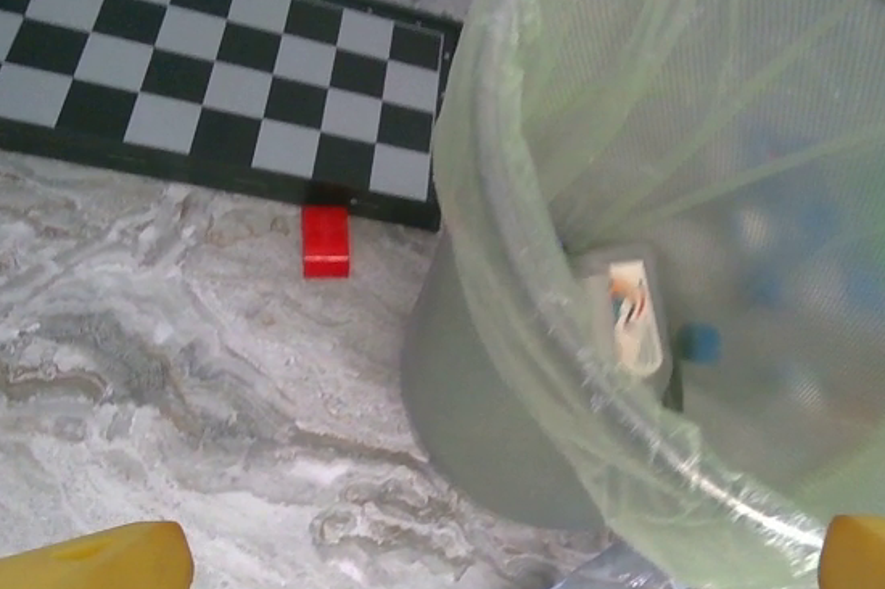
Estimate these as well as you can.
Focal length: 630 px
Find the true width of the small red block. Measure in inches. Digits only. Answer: 1.2
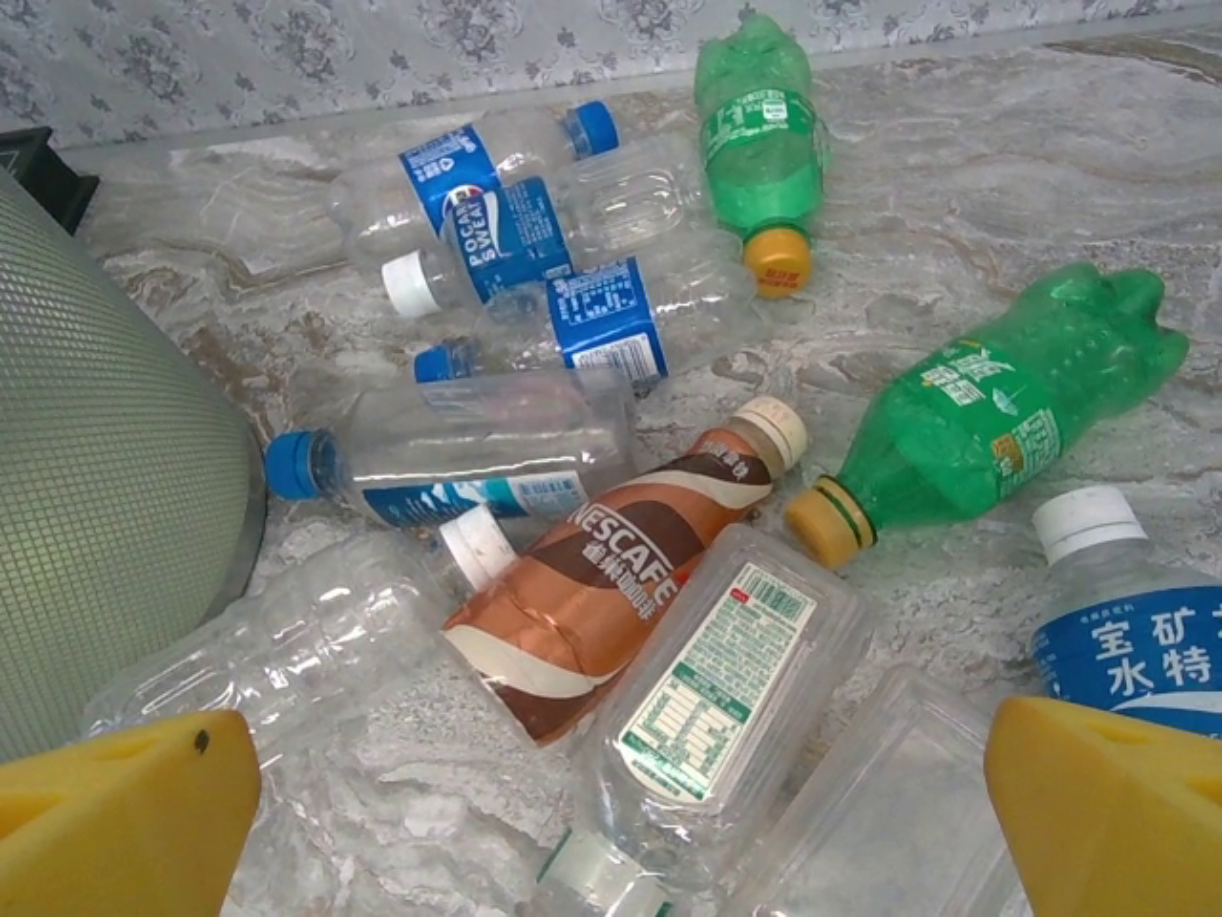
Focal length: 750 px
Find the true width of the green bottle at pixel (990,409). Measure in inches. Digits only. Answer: 2.2
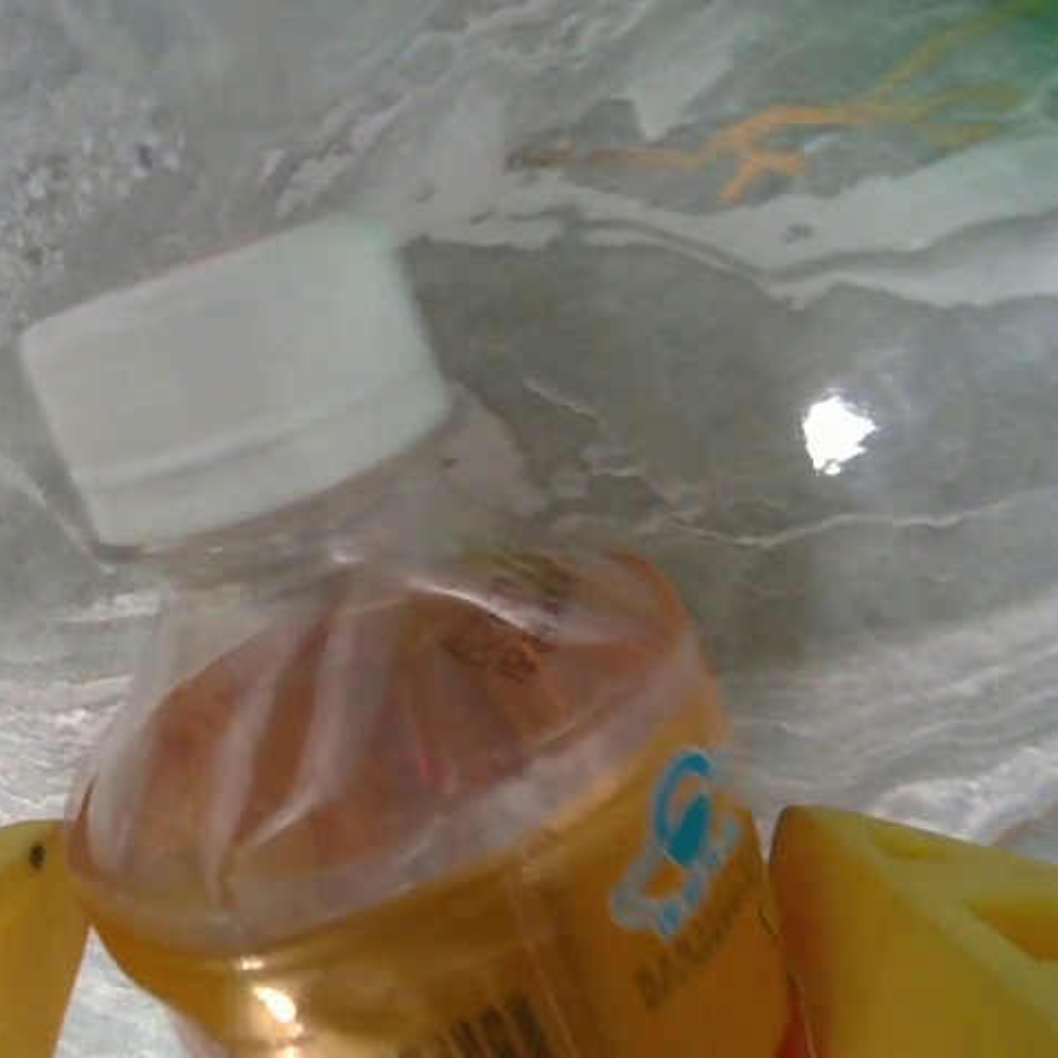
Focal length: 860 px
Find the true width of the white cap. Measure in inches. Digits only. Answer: 1.1
